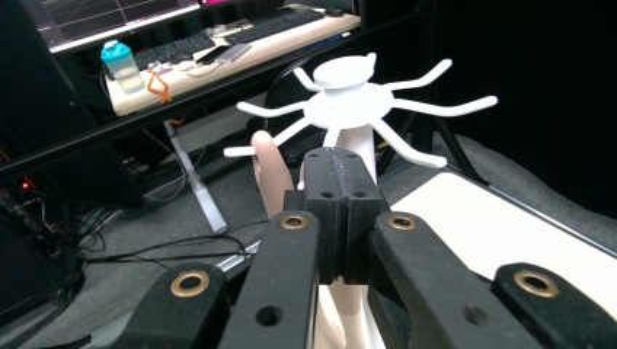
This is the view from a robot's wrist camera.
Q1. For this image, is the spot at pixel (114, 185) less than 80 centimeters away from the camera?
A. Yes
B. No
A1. B

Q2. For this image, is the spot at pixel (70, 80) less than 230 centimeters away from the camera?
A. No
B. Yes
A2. B

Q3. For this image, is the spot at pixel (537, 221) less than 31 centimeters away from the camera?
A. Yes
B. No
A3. B

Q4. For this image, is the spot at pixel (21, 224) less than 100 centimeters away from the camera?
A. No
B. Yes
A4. A

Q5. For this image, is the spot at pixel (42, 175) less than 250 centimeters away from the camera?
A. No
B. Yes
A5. B

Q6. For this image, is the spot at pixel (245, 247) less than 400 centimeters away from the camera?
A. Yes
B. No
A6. A

